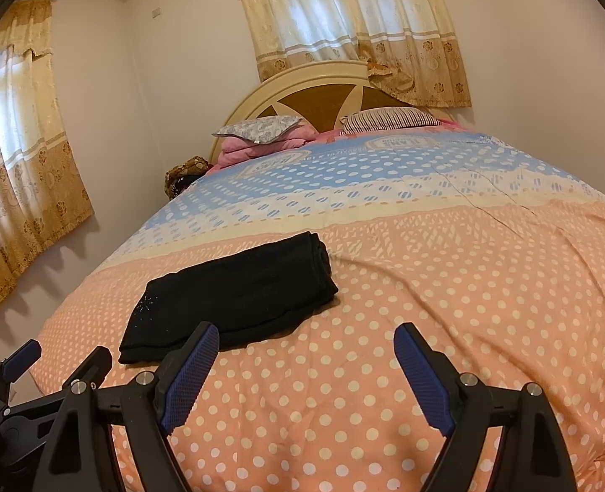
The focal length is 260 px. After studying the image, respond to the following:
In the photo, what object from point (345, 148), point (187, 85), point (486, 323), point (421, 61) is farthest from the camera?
point (187, 85)

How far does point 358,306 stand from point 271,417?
0.455 ft

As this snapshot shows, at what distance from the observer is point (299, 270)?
0.966ft

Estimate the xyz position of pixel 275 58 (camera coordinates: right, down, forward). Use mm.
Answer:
(-194, -1338, 1494)

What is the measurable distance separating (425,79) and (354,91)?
0.529 m

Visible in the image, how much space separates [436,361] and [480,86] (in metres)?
2.186

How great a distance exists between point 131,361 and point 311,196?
1.667 ft

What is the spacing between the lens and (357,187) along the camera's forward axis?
59.4cm

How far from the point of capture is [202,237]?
565 millimetres

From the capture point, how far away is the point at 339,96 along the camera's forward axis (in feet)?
5.127

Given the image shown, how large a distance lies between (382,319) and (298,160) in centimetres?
91.5

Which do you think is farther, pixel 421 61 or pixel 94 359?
pixel 421 61

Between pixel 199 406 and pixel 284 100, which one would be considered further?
pixel 284 100

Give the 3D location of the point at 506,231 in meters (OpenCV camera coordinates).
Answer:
(0.298, -0.023, 0.293)

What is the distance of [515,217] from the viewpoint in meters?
0.329

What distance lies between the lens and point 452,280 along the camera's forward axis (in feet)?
0.791

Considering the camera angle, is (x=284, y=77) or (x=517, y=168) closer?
(x=517, y=168)

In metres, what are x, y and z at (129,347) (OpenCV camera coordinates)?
(-0.232, 0.133, 0.268)

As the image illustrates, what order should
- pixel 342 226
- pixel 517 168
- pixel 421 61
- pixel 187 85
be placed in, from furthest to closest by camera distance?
pixel 187 85
pixel 421 61
pixel 517 168
pixel 342 226

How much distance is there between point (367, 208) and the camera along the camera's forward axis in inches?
19.13

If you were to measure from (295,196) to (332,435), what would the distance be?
551mm

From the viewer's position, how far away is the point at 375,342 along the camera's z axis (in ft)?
0.702

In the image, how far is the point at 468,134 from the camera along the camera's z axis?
0.983 m
